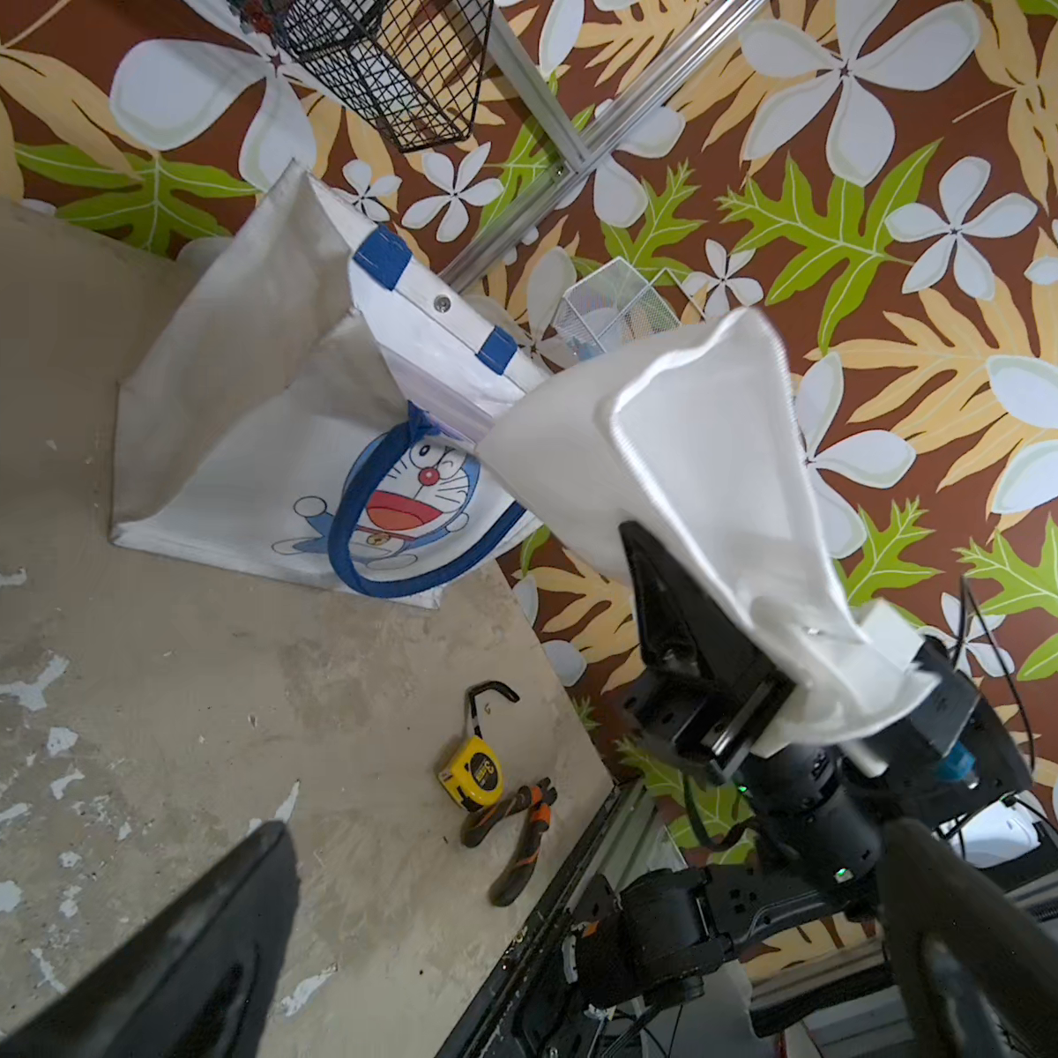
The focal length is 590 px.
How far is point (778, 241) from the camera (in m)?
0.748
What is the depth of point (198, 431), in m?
0.418
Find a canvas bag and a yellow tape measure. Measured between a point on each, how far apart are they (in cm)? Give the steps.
Canvas bag: at (320, 387), depth: about 38.0 cm
Yellow tape measure: at (473, 777), depth: about 53.7 cm
Difference in the image plane: about 30.4 cm
Depth difference = 53.7 - 38.0 = 15.7 cm
Straight-line distance = sqrt(difference in the image plane^2 + depth difference^2) = sqrt(30.4^2 + 15.7^2) = 34.2 cm
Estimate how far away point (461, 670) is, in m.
0.644
